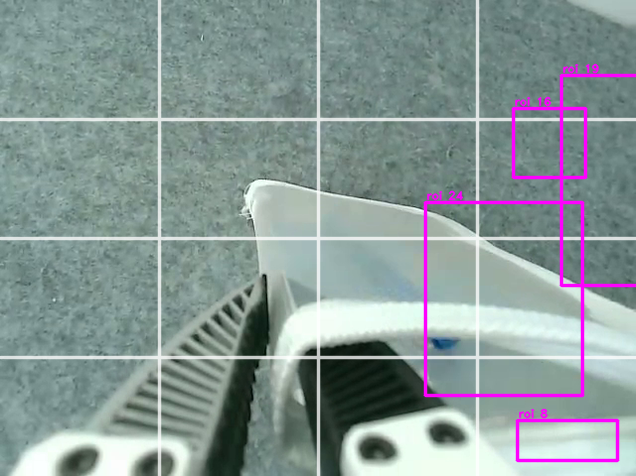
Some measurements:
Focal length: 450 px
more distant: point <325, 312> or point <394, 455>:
Point <325, 312>
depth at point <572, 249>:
33.4 centimetres
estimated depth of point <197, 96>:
33.5 centimetres
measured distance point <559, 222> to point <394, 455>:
32.2 centimetres
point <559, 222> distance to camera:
34.1 centimetres
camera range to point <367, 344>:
10.4 centimetres
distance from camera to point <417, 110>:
36.0 centimetres
